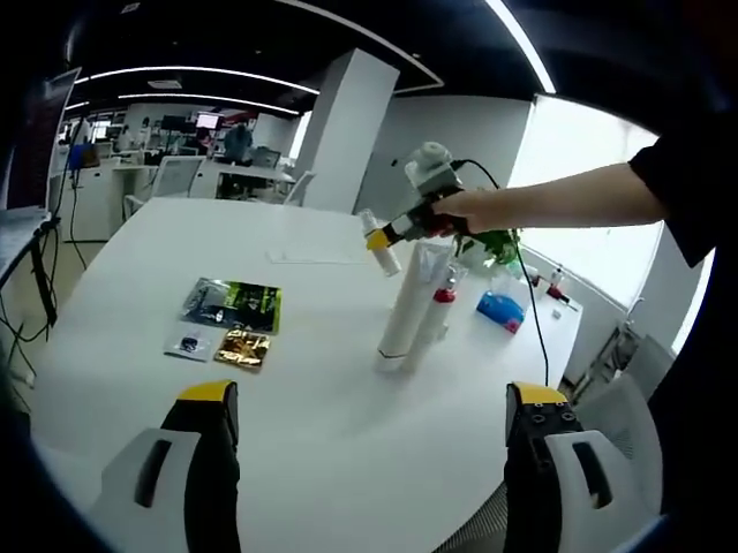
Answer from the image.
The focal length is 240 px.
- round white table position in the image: [323, 449]
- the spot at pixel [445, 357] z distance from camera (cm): 39.4
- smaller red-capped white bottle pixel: [438, 311]
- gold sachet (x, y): [242, 348]
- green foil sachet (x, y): [236, 304]
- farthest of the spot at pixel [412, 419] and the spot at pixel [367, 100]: spot at pixel [367, 100]
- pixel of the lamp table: Can't see any lamp table.
